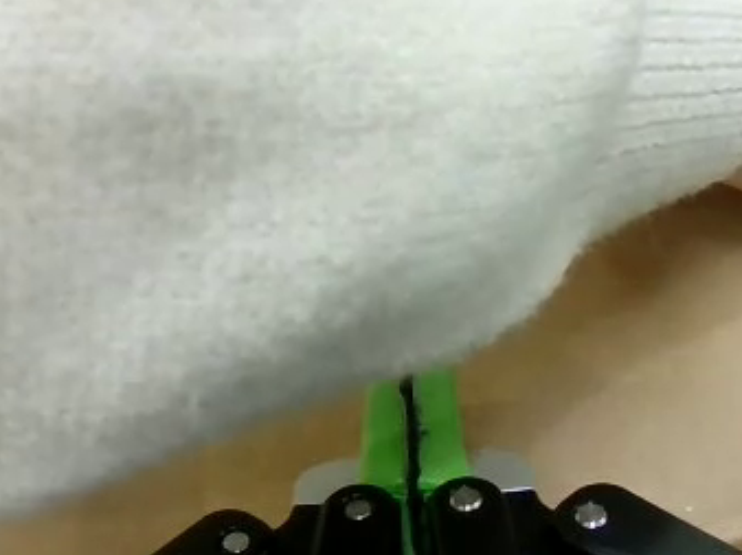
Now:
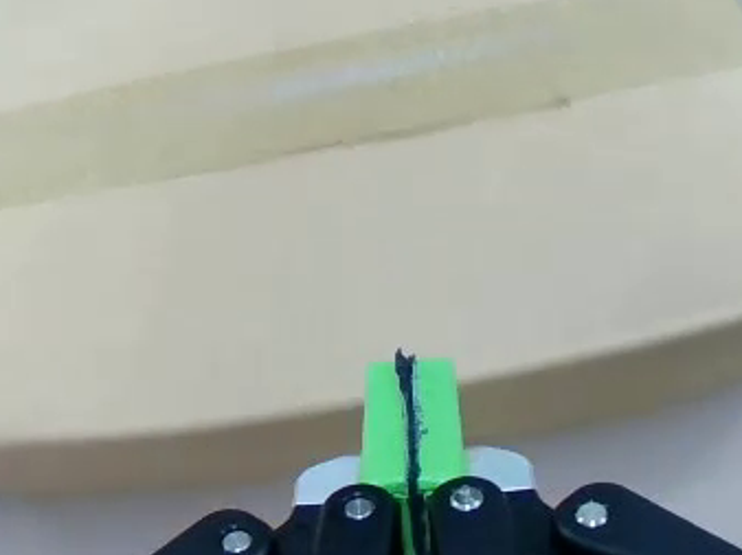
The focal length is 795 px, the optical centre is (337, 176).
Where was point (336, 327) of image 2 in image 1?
hidden
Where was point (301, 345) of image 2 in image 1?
hidden
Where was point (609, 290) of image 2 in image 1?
[715, 454]
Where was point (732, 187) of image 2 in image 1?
out of view
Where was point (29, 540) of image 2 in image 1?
out of view
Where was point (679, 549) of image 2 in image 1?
on the gripper
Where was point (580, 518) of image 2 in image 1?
on the gripper
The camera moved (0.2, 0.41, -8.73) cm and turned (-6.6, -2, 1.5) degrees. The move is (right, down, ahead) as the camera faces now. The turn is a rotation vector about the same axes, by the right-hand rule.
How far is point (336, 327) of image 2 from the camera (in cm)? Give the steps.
Same point in image 1: hidden, so can't triangulate
Depth by eye ≈ 24.8 cm
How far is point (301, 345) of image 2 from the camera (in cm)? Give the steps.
Same point in image 1: hidden, so can't triangulate
Depth by eye ≈ 24.7 cm
